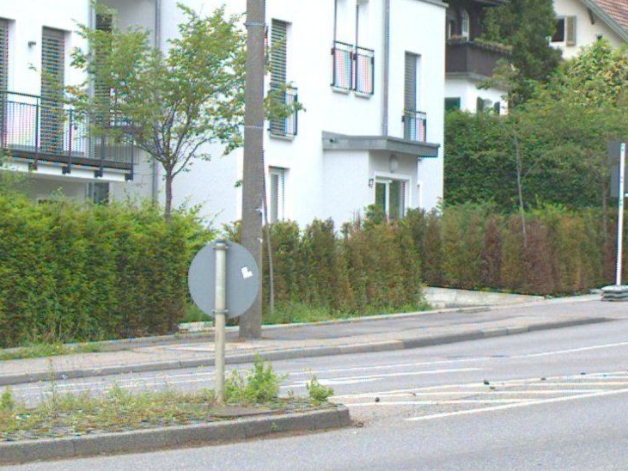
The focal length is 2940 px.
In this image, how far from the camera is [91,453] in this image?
753 inches

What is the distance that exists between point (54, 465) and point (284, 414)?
3.35 metres

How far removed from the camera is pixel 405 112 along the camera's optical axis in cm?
6611

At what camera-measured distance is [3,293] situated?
36239 millimetres

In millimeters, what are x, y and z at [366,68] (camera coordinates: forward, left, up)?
(64263, -1140, 3623)

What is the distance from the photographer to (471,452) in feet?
66.0

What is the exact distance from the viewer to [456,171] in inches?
2719

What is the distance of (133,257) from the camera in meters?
38.8

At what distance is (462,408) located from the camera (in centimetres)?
2468

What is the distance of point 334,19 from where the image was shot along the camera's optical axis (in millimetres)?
62137

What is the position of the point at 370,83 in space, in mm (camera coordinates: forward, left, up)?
(64316, -1233, 3289)

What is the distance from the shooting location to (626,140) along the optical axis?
214ft

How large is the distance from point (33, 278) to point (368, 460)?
58.2 ft

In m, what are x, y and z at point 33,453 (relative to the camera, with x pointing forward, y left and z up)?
(18.70, 1.78, -1.38)
